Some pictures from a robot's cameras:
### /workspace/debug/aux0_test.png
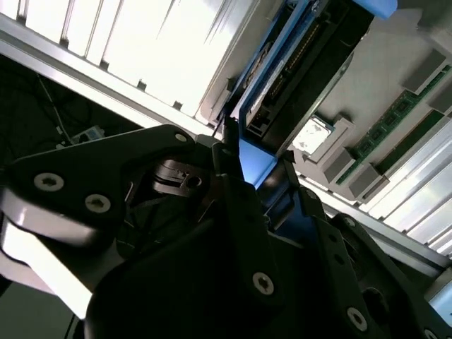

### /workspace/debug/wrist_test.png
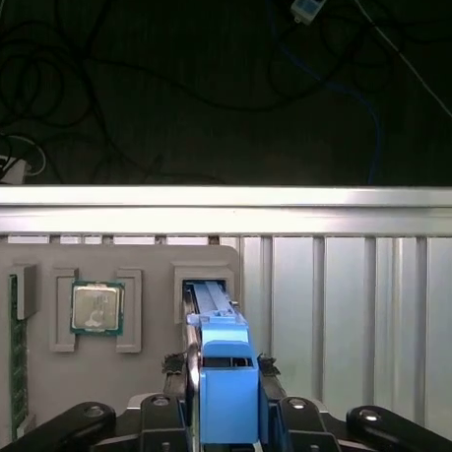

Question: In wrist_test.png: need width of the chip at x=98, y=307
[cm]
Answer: around 3.6 cm

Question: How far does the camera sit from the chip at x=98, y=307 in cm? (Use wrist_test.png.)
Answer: around 27.1 cm

